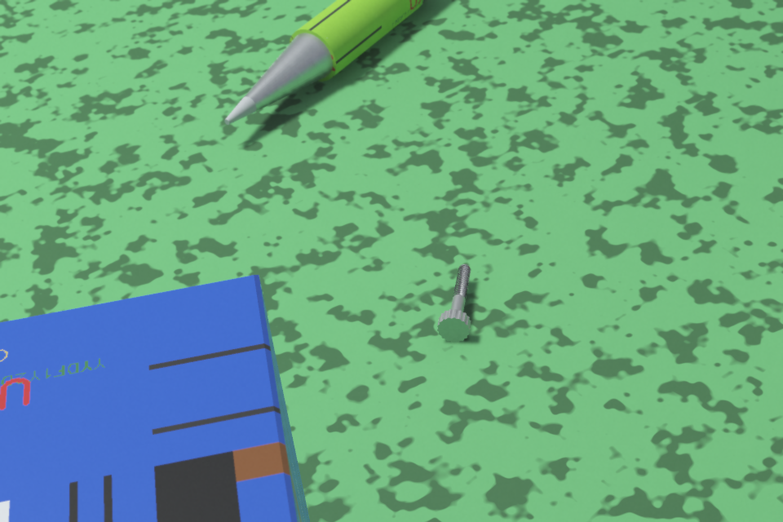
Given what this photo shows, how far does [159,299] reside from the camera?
233mm

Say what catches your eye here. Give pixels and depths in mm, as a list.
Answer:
- bolt [455, 316]: 320 mm

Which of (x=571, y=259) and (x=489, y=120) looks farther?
(x=489, y=120)

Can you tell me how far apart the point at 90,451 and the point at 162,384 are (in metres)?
0.016

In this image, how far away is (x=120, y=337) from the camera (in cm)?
22.7

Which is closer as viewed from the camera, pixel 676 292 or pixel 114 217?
pixel 676 292

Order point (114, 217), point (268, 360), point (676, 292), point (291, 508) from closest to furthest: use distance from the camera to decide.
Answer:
point (291, 508) → point (268, 360) → point (676, 292) → point (114, 217)

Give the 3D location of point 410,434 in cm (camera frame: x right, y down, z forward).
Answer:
(0.4, 3.6, 30.3)

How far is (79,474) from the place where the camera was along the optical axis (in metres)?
0.204

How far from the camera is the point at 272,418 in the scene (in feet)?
0.684

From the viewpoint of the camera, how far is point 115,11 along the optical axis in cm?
46.9

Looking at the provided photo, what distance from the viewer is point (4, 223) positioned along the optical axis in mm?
380

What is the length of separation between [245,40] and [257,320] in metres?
0.232

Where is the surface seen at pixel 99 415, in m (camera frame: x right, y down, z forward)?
(-0.042, 0.022, 0.213)

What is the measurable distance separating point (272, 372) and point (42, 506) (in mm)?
39

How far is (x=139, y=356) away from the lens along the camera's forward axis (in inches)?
8.76

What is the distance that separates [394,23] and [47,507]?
0.259m

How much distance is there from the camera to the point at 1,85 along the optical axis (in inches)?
17.26
